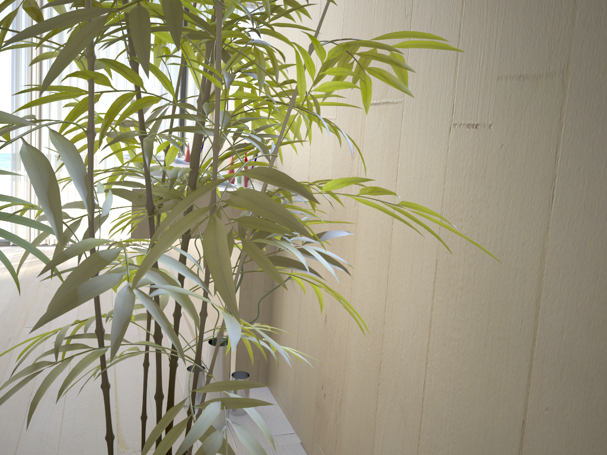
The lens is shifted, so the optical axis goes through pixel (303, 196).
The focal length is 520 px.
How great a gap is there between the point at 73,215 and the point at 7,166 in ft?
34.6

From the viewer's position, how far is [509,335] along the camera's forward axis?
2.81 ft

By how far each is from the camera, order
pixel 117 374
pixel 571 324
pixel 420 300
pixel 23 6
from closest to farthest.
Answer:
pixel 571 324 < pixel 23 6 < pixel 420 300 < pixel 117 374

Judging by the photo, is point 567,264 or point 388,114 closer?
point 567,264

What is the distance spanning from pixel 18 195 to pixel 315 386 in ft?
10.5

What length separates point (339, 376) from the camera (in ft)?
4.78

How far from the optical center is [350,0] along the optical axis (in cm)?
145

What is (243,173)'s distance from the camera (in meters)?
0.54

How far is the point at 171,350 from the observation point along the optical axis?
2.54 feet

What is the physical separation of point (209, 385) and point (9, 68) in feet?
47.1

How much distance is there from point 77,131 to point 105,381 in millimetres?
3600

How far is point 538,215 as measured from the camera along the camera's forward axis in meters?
0.80

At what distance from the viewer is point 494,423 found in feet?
2.90

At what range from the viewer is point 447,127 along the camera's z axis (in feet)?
3.36

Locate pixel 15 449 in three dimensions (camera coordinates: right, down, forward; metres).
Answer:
(-0.87, 0.76, 1.57)

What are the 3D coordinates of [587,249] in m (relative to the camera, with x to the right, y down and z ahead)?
(0.39, 0.07, 0.72)

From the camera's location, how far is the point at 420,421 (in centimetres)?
109

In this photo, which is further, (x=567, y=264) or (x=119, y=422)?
(x=119, y=422)

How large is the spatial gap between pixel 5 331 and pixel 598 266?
2533mm

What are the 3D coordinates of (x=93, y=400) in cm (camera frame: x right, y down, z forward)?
(-76, 73, 189)

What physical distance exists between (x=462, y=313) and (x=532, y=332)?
0.17m

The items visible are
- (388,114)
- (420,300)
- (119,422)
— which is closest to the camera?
(420,300)

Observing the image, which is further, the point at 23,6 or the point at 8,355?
the point at 8,355
